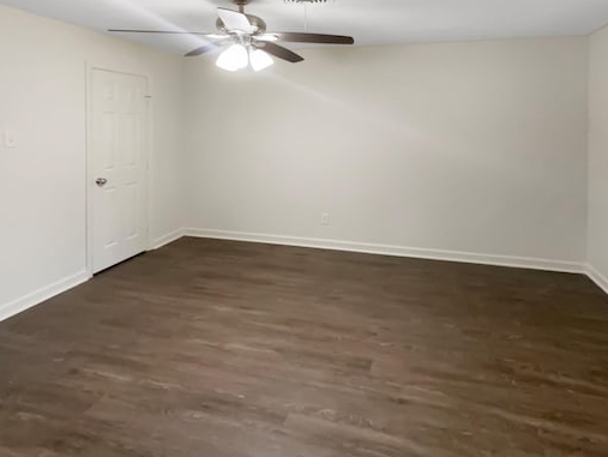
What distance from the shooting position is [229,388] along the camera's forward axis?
2632 millimetres

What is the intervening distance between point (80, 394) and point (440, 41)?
4323 mm

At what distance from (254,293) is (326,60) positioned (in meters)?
2.76

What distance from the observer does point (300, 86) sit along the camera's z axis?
545 centimetres

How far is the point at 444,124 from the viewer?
493 cm

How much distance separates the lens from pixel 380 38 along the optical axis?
463 cm

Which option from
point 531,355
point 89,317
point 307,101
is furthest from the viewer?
point 307,101

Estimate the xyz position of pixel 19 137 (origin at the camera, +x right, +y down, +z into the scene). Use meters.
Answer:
(-2.12, -0.68, 3.73)

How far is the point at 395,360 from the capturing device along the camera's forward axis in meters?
2.91

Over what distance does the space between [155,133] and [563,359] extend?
463cm

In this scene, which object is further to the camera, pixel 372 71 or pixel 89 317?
pixel 372 71

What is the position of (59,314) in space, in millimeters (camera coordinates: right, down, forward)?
(-1843, 655, 3716)

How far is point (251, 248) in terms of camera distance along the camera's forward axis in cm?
563

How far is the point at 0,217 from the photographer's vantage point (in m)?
3.61

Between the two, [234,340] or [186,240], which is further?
[186,240]

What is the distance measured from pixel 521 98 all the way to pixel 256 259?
10.4ft

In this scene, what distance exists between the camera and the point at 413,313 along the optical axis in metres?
3.65

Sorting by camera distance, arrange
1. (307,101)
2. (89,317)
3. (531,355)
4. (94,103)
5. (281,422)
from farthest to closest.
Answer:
(307,101) > (94,103) > (89,317) > (531,355) > (281,422)

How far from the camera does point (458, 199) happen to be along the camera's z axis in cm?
497

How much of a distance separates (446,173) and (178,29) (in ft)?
9.68

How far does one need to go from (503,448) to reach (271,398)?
115 cm

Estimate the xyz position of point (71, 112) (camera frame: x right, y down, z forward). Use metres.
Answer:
(-1.98, -0.99, 4.23)

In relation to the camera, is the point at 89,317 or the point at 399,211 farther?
the point at 399,211
